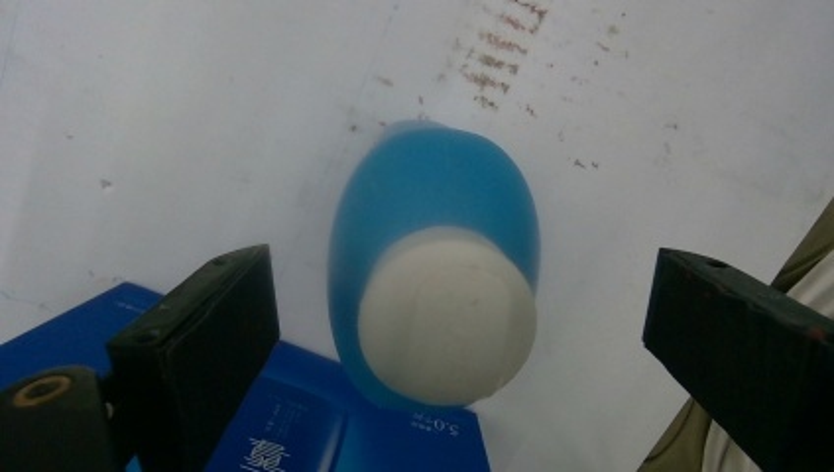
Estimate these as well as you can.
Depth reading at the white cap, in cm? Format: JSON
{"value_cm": 7.3}
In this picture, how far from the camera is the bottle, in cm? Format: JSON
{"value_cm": 7.4}
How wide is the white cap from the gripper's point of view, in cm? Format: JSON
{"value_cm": 3.2}
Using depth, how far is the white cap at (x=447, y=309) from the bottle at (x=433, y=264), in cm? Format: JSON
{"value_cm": 0.8}
